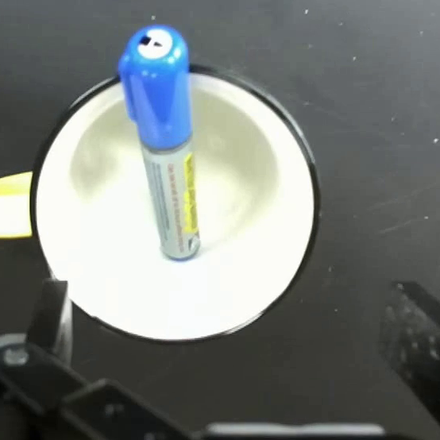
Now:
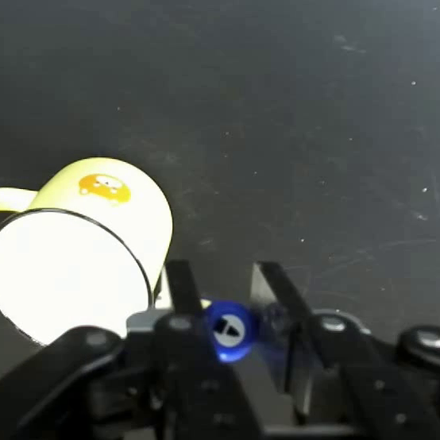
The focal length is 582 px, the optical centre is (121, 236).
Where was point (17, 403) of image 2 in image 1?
on the gripper
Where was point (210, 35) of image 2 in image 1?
out of view
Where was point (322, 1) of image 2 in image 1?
out of view
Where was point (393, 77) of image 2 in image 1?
out of view
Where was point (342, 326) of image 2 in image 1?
on the gripper
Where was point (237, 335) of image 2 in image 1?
moved
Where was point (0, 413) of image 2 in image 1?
on the gripper
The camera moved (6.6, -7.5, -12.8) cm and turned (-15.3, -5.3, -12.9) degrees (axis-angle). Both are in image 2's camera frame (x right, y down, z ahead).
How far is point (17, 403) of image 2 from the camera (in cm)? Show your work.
In image 1: it moves with the camera, so can't triangulate
Estimated depth ≈ 10.0 cm
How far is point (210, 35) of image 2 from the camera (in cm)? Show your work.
In image 1: out of view, so can't triangulate
Estimated depth ≈ 31.1 cm
